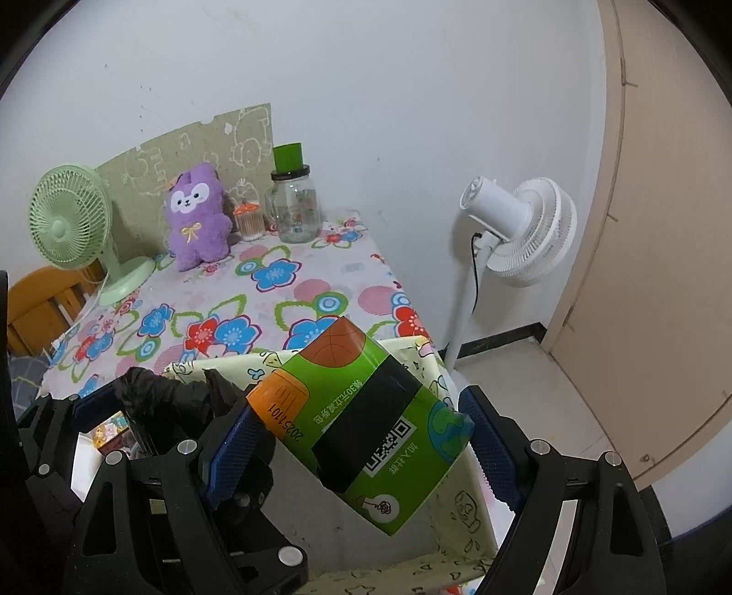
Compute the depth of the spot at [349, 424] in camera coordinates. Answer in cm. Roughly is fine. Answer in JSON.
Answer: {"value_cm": 9}
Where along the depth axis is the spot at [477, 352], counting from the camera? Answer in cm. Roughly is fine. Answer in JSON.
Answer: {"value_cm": 123}
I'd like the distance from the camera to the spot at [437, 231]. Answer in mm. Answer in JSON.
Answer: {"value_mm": 754}
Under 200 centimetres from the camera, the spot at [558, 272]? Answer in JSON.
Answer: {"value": true}
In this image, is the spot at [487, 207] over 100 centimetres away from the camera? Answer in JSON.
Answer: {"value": false}
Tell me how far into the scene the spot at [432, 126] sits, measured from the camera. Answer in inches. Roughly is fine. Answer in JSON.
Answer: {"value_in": 23}
